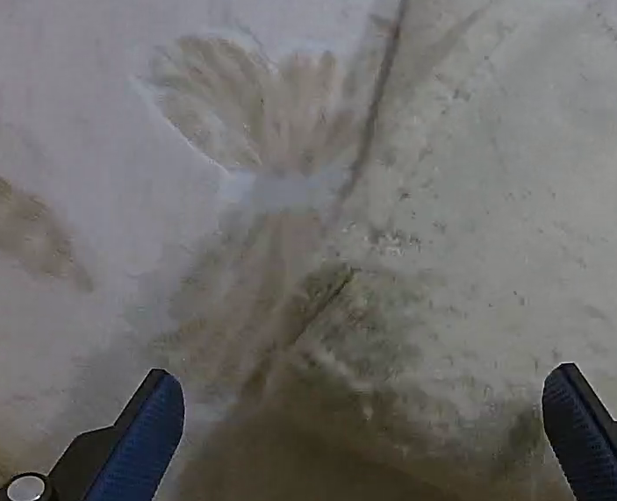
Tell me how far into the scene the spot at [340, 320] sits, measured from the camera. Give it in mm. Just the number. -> 134
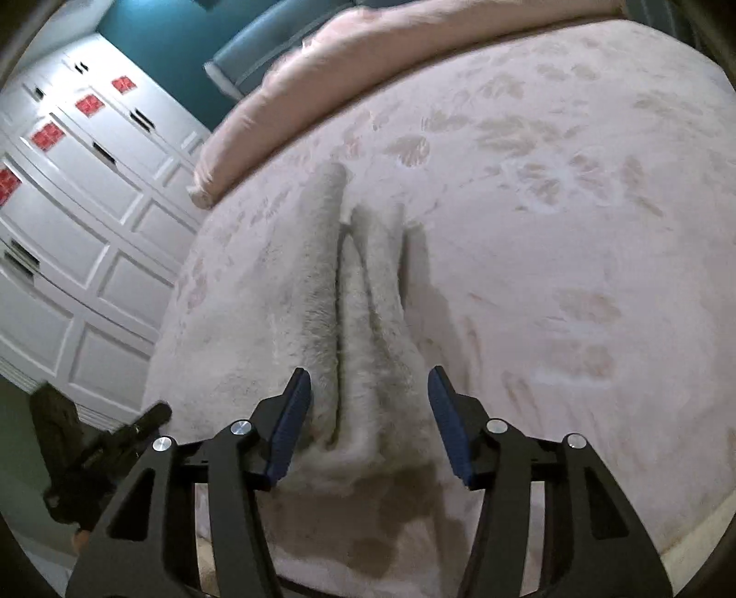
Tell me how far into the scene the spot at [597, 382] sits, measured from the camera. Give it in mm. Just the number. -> 110
